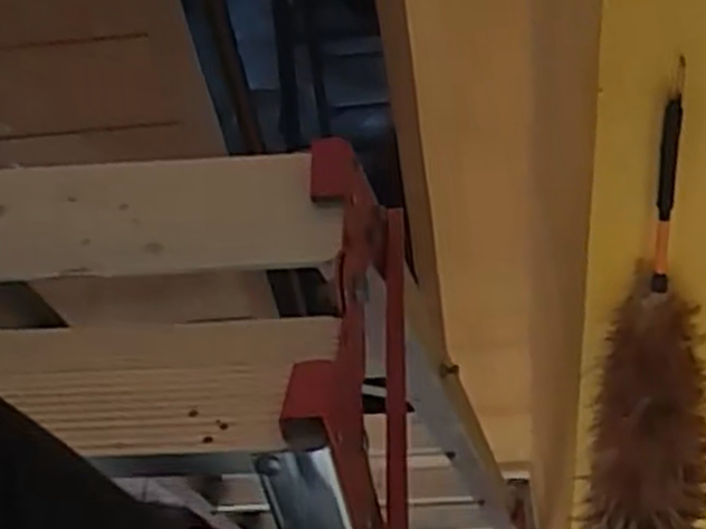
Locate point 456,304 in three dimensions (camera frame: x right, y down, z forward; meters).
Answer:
(0.227, 0.086, 1.912)

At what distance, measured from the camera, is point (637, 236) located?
0.906 m

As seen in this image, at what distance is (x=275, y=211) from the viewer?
0.493 metres

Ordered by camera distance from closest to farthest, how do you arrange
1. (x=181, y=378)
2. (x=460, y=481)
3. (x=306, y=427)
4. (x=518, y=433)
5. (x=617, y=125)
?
1. (x=306, y=427)
2. (x=181, y=378)
3. (x=617, y=125)
4. (x=460, y=481)
5. (x=518, y=433)

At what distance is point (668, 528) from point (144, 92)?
45.62 inches

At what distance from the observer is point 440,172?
184.3 centimetres

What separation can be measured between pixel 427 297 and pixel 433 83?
1.591ft

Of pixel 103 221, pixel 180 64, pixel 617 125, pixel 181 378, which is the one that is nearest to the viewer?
pixel 181 378

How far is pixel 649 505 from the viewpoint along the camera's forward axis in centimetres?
108.9

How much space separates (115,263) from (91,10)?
1218 millimetres

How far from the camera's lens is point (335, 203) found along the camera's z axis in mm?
491

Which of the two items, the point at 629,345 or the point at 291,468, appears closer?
the point at 291,468

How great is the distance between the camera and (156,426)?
41.5 centimetres

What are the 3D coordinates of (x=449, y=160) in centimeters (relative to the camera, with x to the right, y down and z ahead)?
(20.1, -21.6, 181.0)

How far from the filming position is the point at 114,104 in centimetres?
169.2

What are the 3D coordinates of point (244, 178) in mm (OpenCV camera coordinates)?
(-61, -49, 509)

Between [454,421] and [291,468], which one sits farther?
[454,421]

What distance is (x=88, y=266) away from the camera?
1.635ft

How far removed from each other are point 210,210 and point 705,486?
2.851ft

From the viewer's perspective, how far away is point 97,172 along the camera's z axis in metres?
0.529

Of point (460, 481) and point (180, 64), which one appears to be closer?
point (460, 481)

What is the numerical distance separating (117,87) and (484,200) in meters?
0.734

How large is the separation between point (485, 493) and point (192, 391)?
0.882 metres
